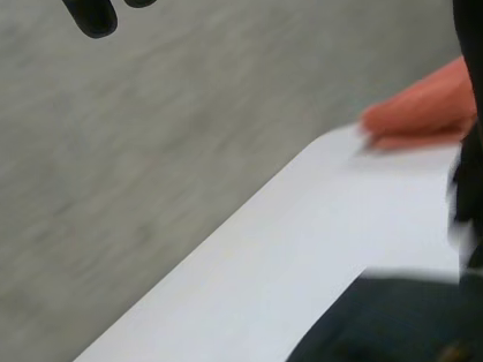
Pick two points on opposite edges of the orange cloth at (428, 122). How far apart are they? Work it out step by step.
Actual size ~ 9.1 cm
Edge pixels: (409, 88), (440, 143)
Size in the image = sqrt((440 - 409)**2 + (143 - 88)**2) = 63 px
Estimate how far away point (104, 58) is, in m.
0.671
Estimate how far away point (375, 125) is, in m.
0.671
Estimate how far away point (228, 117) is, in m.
0.812
